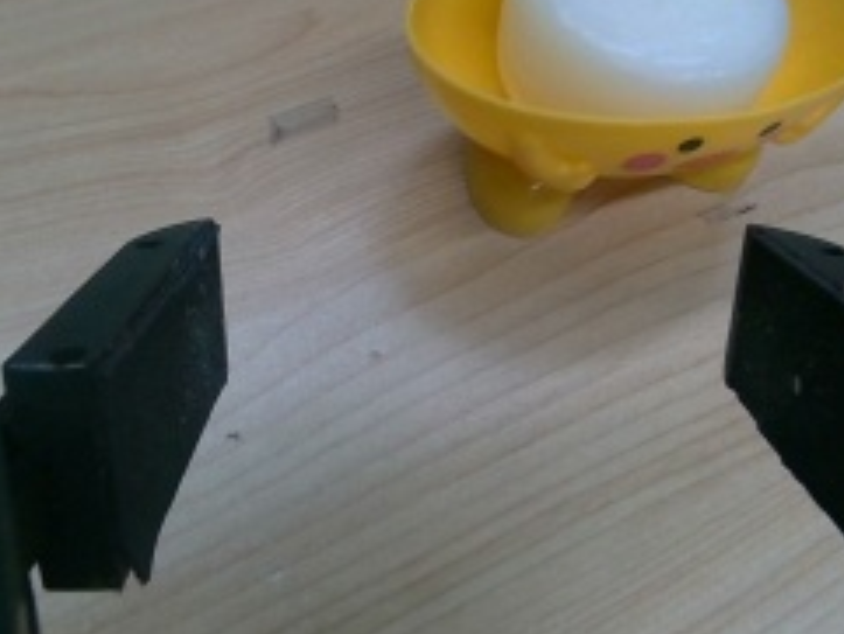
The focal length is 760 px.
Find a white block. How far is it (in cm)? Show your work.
Location: (642, 5)
Opposite edges: (502, 7), (786, 7)
Span in the image = 786 - 502 = 284 px
Actual span ≈ 6.4 cm
Depth = focal length * actual span / span in the image = 760 * 6.4 / 284 = 17.1 cm
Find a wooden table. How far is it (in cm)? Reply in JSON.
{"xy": [15, 19], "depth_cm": 23.2}
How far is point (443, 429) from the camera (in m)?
0.179
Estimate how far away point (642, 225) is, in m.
0.214
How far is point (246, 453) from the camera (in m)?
0.172
